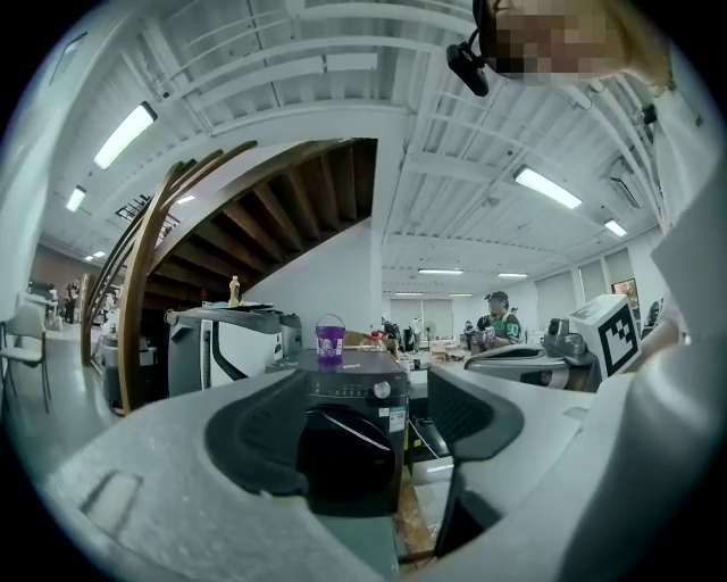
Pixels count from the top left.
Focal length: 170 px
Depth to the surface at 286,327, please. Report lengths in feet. 4.9ft
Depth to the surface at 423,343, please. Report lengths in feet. 16.4ft
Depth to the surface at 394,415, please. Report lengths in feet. 1.9ft
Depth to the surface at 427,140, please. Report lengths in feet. 4.1ft
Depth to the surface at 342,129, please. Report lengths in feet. 3.2ft
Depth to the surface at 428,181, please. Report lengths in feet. 5.8ft
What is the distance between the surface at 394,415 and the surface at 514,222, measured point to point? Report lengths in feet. 10.8ft
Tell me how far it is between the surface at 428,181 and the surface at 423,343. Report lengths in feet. 15.0ft
